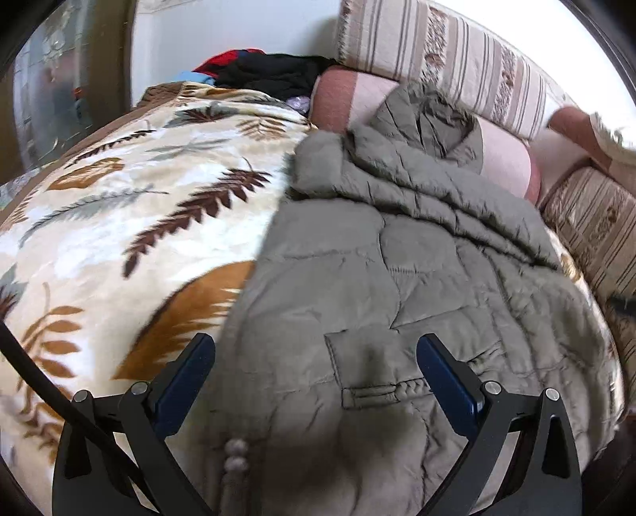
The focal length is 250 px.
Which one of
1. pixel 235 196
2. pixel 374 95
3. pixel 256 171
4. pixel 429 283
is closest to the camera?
pixel 429 283

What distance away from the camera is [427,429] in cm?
10.6

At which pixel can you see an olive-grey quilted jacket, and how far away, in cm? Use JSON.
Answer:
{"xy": [398, 278], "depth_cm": 18.4}

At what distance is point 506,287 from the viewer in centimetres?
21.4

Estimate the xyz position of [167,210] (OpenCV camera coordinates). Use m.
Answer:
(-0.162, -0.060, 0.225)

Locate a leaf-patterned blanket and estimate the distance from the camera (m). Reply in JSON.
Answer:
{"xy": [119, 222], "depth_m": 0.198}

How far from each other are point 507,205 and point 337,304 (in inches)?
12.05

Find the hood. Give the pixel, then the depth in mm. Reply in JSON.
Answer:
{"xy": [429, 119], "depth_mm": 471}

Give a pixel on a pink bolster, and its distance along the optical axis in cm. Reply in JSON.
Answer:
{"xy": [505, 159], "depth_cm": 52.7}

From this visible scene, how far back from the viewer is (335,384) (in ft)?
0.401

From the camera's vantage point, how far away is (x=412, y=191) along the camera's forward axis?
25.8cm

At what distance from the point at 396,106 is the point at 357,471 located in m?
0.549

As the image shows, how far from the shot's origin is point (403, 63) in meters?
0.460

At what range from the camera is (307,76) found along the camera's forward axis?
559mm

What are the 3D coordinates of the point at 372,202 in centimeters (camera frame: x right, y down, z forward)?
(5.9, -6.6, 24.7)

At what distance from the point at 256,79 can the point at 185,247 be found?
0.641 meters

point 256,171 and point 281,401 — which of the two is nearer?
point 281,401

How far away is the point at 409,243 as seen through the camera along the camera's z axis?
0.716 ft

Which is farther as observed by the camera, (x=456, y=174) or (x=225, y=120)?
(x=225, y=120)

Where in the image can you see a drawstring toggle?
(235, 457)

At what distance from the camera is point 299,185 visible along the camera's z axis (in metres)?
0.246

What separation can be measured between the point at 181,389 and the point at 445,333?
16.1 centimetres
